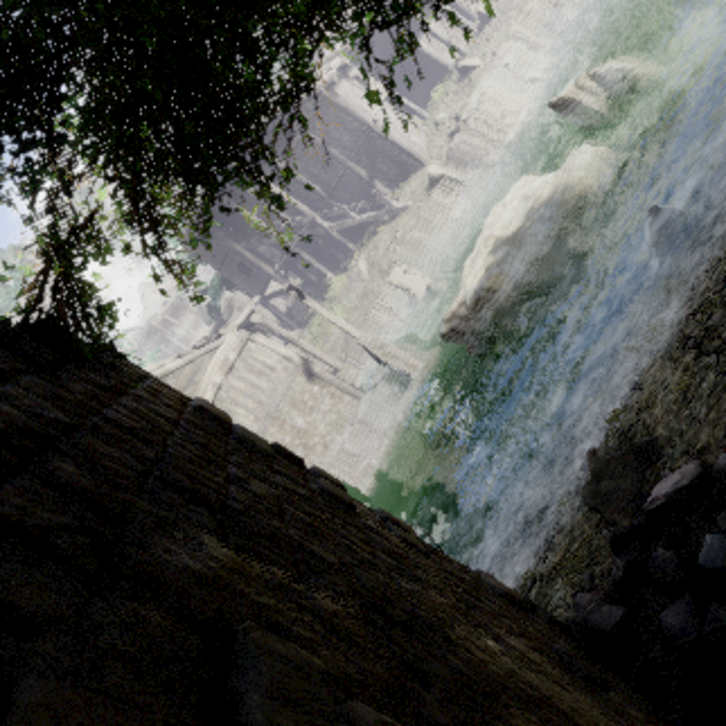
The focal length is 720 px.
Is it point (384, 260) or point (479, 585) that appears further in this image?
point (384, 260)

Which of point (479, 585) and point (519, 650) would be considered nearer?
point (519, 650)

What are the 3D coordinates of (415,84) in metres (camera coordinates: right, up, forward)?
(3.19, 16.91, 48.86)

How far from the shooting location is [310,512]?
16.1ft

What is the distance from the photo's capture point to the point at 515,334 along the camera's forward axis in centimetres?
2150

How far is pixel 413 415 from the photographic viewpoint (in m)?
25.8

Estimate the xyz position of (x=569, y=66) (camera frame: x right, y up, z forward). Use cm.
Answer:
(830, 1168, 3222)

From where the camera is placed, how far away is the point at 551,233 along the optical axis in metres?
21.4

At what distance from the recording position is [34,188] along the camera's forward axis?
477cm

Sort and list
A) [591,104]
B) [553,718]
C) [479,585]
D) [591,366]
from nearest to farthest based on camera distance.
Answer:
1. [553,718]
2. [479,585]
3. [591,366]
4. [591,104]

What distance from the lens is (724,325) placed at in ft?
34.4

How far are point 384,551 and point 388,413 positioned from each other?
75.2ft

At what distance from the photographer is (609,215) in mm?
20271

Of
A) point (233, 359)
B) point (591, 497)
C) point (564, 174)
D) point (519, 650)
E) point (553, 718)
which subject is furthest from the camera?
point (233, 359)

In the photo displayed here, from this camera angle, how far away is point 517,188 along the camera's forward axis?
24.7 metres

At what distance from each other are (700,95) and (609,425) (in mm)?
11250

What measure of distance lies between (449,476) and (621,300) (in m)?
6.64

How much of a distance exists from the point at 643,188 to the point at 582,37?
16.2 metres

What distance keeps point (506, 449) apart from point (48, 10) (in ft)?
48.5

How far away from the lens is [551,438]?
49.4ft

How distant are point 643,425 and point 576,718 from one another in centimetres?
796

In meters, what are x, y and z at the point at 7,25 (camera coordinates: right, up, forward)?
(-2.09, 1.93, 4.50)

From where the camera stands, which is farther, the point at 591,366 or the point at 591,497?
the point at 591,366
